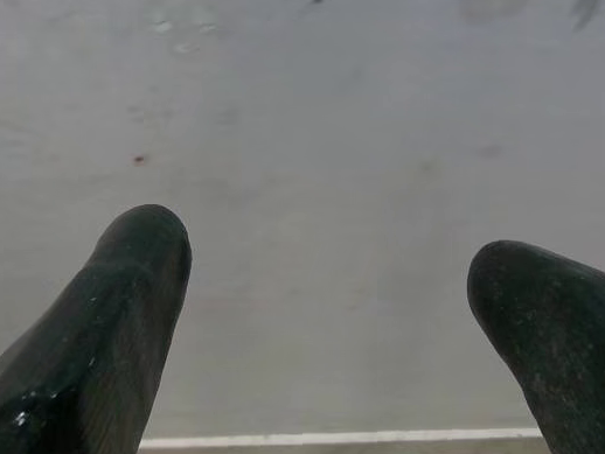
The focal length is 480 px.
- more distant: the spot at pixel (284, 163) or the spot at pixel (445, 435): the spot at pixel (445, 435)
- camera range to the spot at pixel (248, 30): 0.475 m
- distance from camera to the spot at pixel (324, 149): 0.553 m
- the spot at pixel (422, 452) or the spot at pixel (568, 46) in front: the spot at pixel (568, 46)
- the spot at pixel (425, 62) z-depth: 0.501 m
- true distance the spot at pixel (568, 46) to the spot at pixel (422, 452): 0.749 m
